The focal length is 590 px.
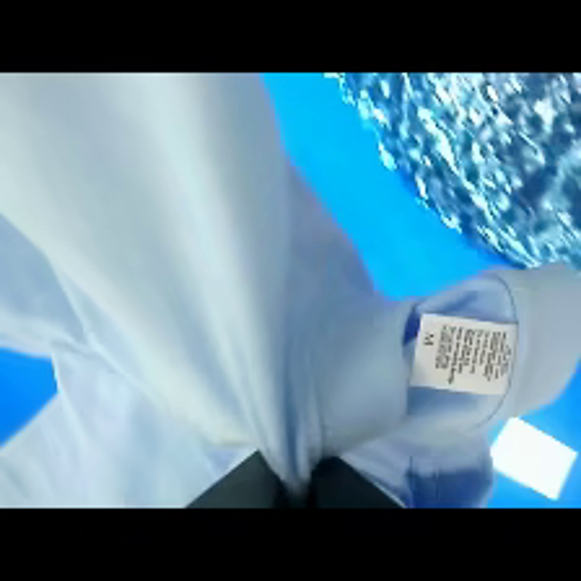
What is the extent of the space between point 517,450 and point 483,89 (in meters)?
0.176

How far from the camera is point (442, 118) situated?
276 millimetres

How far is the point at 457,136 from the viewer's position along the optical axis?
27.7 centimetres

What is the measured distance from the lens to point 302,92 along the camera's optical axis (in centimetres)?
27.8

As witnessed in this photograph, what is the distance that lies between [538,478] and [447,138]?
17.7 centimetres

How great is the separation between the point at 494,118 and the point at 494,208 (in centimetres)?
4.1

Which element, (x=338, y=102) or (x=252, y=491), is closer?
(x=252, y=491)

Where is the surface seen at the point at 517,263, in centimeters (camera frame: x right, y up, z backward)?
(12.8, 2.9, -28.7)

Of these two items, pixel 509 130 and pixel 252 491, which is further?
pixel 509 130

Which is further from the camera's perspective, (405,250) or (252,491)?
(405,250)

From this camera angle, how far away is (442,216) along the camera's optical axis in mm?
285

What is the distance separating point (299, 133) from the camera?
0.281m

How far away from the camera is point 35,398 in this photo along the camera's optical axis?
0.306 meters

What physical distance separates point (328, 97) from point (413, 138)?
0.146 ft

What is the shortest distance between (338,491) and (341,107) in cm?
20.8

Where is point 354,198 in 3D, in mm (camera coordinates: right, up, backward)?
(49, 60, -286)

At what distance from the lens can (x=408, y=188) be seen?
0.283 m

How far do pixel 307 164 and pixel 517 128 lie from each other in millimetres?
97

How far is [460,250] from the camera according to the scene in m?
0.287

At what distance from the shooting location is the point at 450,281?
11.42 inches

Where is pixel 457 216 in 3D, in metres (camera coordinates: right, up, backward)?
(0.098, 0.051, -0.284)
